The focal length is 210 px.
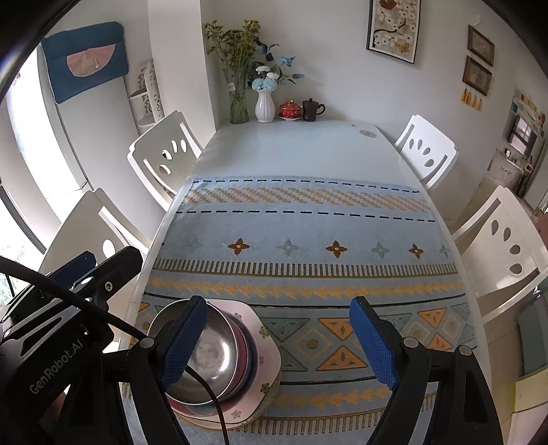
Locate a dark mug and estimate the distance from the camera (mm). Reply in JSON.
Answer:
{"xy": [311, 110], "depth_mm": 832}

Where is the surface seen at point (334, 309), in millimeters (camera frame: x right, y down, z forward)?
(98, 114, 339)

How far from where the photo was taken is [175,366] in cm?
7.0

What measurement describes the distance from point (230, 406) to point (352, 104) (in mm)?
1177

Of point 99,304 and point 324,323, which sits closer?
point 99,304

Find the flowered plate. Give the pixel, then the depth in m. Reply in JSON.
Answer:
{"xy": [264, 353], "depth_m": 0.259}

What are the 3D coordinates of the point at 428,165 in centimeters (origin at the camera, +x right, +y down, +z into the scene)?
(60.3, -30.7, 63.6)

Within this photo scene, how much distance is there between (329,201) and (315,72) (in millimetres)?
718

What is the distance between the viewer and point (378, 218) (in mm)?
471

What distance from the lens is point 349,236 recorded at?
438 mm

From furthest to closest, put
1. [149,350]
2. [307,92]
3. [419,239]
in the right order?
[307,92], [419,239], [149,350]

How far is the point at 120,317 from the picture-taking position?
38.0cm

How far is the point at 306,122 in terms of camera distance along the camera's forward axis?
33.82 inches

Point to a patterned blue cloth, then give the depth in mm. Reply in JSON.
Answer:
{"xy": [308, 240], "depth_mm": 434}

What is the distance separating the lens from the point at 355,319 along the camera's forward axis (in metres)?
0.106

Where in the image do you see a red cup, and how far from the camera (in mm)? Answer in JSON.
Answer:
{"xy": [290, 110], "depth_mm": 825}

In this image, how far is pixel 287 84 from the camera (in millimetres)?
781

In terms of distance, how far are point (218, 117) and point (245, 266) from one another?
30.21 inches

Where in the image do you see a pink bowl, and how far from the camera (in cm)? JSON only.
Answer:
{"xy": [241, 356], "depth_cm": 18.9}

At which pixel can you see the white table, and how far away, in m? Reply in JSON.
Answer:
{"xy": [291, 147], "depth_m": 0.692}

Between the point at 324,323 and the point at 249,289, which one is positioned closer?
the point at 324,323

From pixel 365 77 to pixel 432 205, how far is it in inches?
27.98

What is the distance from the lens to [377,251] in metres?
0.413
